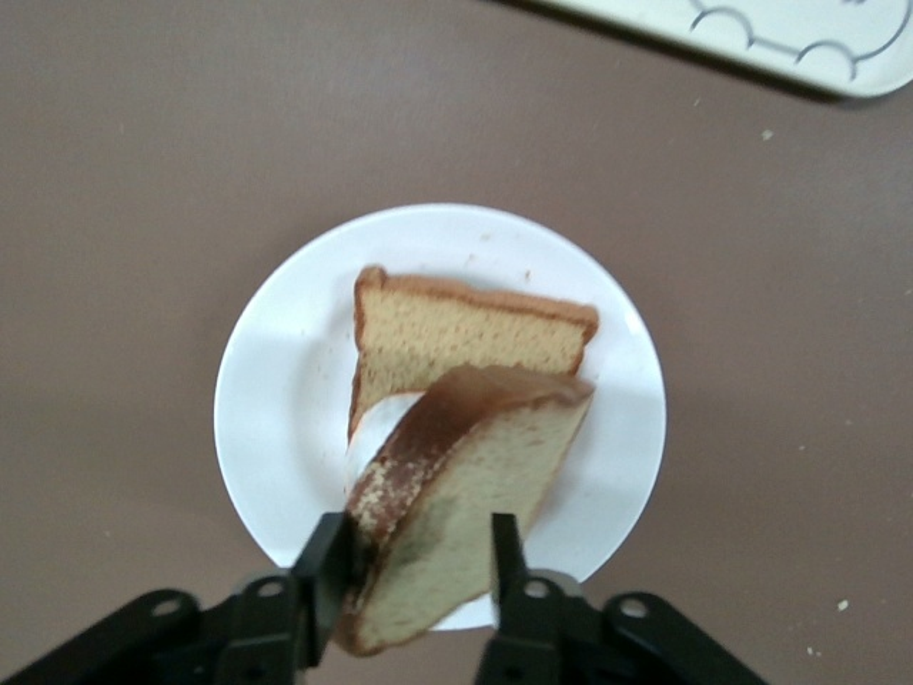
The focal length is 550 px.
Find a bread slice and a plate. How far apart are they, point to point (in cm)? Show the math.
Bread slice: at (422, 327), depth ≈ 26.1 cm
Plate: at (283, 386), depth ≈ 28.0 cm
Offset across the image ≈ 7.8 cm
Depth offset = 28.0 - 26.1 = 1.9 cm
Distance = √(offset across the image² + depth offset²) = √(7.8² + 1.9²) = 8.0 cm
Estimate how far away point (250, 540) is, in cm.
32.4
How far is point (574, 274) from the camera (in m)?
0.27
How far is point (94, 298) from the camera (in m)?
0.29
